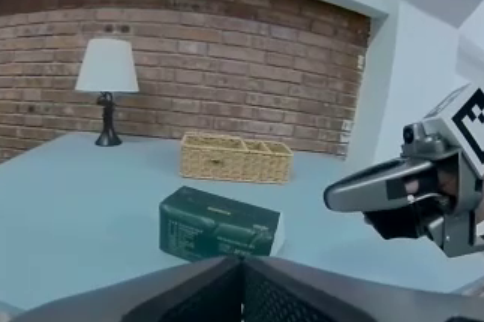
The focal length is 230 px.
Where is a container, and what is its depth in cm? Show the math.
Pixel: (234, 158)
Endpoints: (181, 154), (293, 163)
Size in the image = √((293 - 181)² + (163 - 154)²) = 112 px
True size ≈ 29.8 cm
Depth = focal length · true size / size in the image = 230 · 29.8 / 112 = 61.2 cm
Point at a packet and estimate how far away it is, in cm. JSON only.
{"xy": [218, 222], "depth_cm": 27.8}
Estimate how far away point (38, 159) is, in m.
0.531
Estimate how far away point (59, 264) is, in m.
0.240
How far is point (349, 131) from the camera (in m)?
1.037
